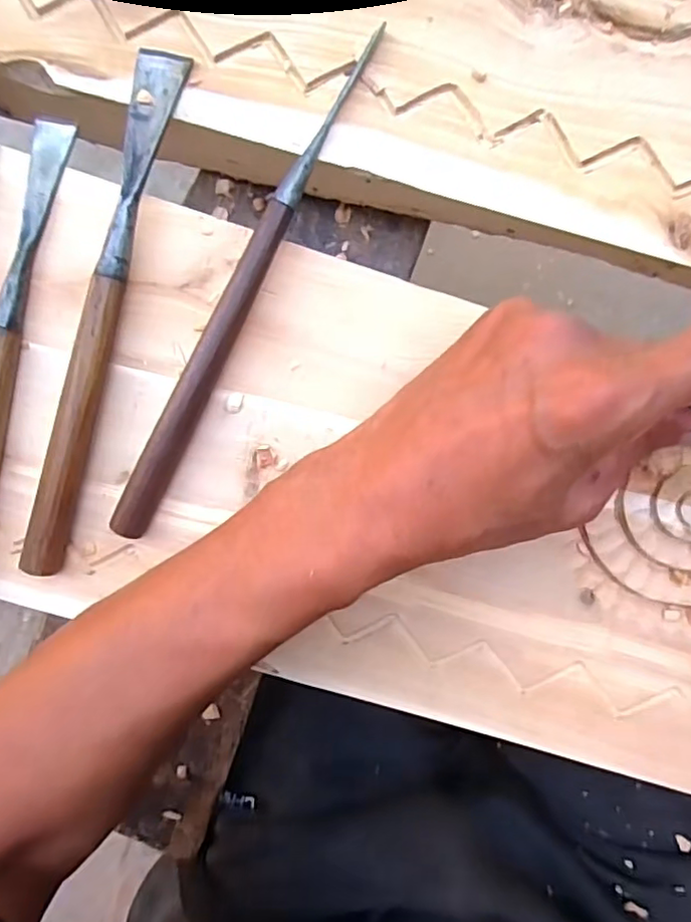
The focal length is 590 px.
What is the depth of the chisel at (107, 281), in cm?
28.1
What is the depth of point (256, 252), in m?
0.268
